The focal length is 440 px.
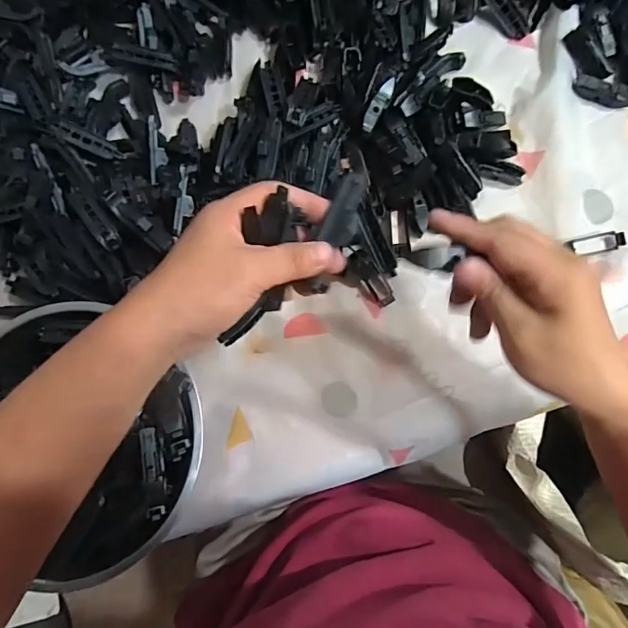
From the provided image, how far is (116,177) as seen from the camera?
1.278 feet

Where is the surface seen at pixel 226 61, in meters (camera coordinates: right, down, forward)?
(-0.087, -0.250, 0.432)

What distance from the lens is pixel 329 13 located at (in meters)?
0.411

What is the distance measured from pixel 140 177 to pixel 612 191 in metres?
0.424

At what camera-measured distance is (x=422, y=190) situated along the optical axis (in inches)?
15.17

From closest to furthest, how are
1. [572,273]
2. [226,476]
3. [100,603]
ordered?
1. [572,273]
2. [226,476]
3. [100,603]

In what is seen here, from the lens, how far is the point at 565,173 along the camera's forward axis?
1.272 ft

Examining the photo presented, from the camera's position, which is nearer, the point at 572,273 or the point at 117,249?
the point at 572,273

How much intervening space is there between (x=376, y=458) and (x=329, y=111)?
0.305m

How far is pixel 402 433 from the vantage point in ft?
1.206

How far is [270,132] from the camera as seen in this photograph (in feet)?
1.229

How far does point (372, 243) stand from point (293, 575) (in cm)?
28.2

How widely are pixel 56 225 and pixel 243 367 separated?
206mm

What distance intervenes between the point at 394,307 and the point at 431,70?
0.224 m

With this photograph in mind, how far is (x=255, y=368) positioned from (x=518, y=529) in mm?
304

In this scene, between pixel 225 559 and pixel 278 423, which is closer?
pixel 278 423

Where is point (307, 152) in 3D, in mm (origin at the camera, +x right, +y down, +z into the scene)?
(-6, -144, 387)

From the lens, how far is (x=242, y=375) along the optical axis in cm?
38.8

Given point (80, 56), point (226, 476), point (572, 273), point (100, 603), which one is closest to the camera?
point (572, 273)

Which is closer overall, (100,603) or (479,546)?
(479,546)

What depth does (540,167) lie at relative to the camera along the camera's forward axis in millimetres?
392

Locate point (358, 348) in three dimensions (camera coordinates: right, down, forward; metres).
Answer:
(0.039, 0.031, 0.384)

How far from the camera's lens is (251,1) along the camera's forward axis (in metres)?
0.420
